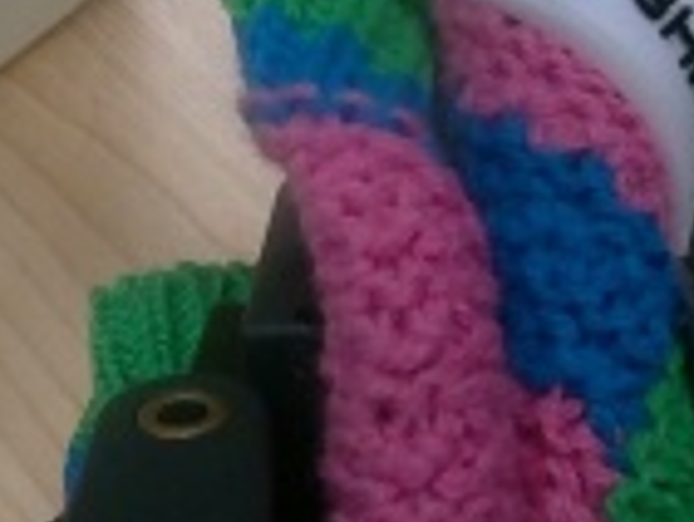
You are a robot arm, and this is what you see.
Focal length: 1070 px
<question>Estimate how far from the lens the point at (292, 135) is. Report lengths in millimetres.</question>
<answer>83</answer>
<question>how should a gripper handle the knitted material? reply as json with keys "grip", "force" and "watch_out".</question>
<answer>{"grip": "pinch a thick fold of the knit", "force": "gentle", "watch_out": "loops of yarn can snag on hard edges"}</answer>
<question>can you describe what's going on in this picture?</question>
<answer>it's a blurry close-up of chunky knitted or crocheted material in pink, blue and green bands, on a pale wood-look surface. a dark part with a brass-coloured ring around a hole sits at the lower left, in front of some of the green knit. at the top right there's a white, curved thing with some black lettering on it.</answer>
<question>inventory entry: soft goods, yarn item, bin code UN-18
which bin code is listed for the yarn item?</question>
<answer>bin code UN-18</answer>
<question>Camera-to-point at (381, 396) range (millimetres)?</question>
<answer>72</answer>
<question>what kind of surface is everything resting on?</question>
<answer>it looks like a light wood-grain surface.</answer>
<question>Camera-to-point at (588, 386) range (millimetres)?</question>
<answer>76</answer>
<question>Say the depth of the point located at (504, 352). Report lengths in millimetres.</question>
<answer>77</answer>
